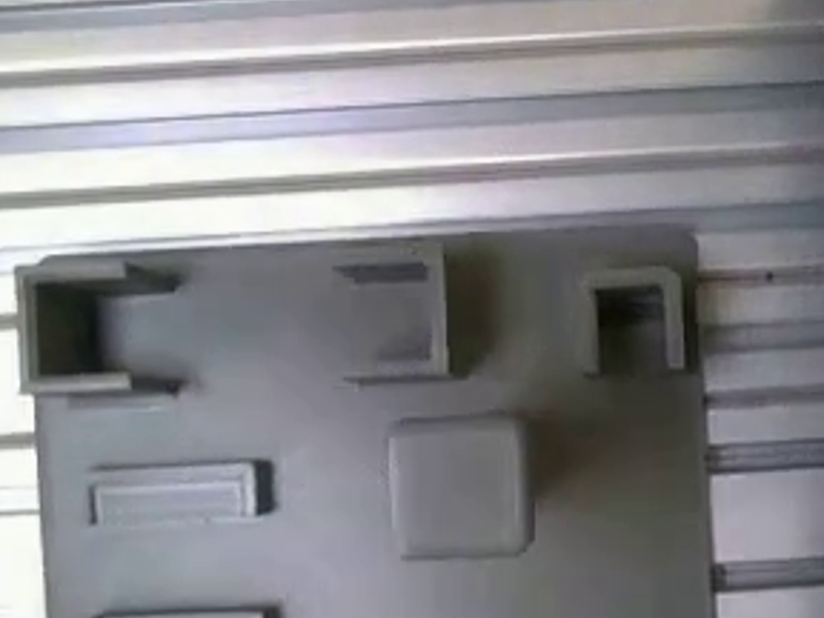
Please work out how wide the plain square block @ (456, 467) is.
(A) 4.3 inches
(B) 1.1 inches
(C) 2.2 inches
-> B
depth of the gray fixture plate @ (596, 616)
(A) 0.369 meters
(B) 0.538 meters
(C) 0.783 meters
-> A
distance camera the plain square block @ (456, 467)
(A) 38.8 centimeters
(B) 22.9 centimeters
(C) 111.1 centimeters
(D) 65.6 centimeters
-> B
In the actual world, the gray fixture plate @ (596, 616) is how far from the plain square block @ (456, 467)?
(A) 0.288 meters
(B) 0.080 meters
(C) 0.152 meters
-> C
